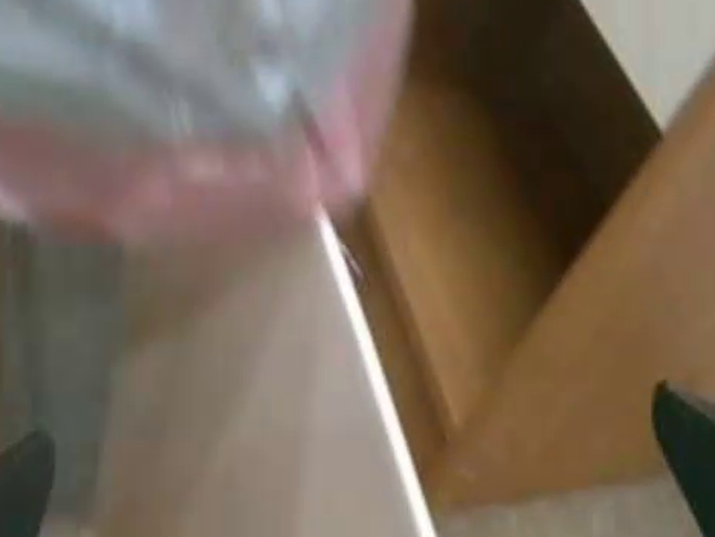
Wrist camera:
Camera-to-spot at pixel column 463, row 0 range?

82.2 cm

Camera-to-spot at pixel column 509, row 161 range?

75.1 cm

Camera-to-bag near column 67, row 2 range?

19.1 cm

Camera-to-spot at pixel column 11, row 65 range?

18.7 cm

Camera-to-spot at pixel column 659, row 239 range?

44.5 cm

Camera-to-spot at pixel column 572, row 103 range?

85.4 cm

